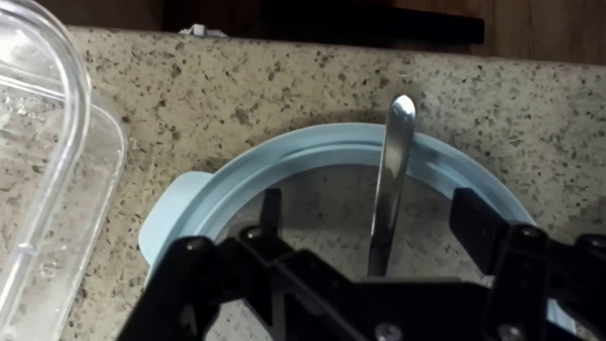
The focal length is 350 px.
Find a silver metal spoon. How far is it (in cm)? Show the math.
Location: (391, 180)
Edge pixels: (377, 184), (401, 187)
Size in the image = √((401 − 377)² + (187 − 184)²) = 24 px
Actual size ≈ 1.1 cm
Distance = focal length × actual size ÷ size in the image = 350 × 1.1 ÷ 24 = 16.0 cm
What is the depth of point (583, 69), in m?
0.18
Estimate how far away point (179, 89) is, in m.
0.18
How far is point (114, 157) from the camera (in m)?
0.17
